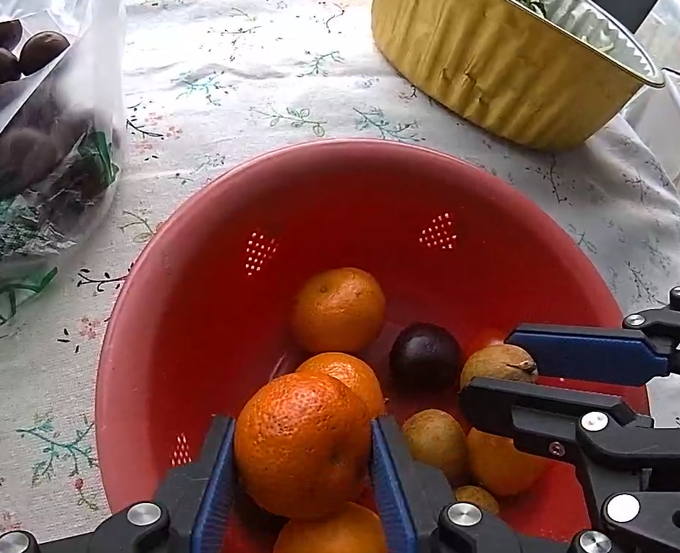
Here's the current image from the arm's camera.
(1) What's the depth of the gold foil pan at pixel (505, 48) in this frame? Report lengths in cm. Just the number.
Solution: 23
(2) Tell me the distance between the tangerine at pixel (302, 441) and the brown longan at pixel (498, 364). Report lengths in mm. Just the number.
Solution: 74
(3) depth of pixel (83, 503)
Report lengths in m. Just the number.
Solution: 0.13
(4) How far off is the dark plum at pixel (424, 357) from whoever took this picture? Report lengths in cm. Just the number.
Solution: 17
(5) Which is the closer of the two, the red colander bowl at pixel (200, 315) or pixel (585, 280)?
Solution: red colander bowl at pixel (200, 315)
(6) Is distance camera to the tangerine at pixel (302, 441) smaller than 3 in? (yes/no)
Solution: no
